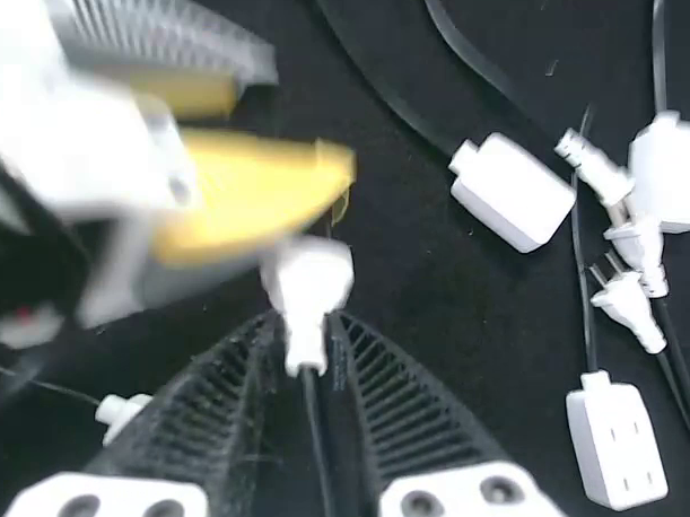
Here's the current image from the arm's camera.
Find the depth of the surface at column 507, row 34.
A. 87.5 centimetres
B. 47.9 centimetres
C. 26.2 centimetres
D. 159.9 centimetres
C. 26.2 centimetres
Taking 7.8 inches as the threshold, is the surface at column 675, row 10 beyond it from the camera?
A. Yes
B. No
A. Yes
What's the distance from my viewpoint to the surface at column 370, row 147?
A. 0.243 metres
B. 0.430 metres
A. 0.243 metres
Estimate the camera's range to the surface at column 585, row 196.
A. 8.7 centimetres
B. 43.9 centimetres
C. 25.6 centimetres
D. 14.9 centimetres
C. 25.6 centimetres
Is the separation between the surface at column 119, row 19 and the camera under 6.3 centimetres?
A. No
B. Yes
A. No
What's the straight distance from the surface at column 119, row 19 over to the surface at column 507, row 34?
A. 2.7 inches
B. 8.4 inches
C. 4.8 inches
B. 8.4 inches
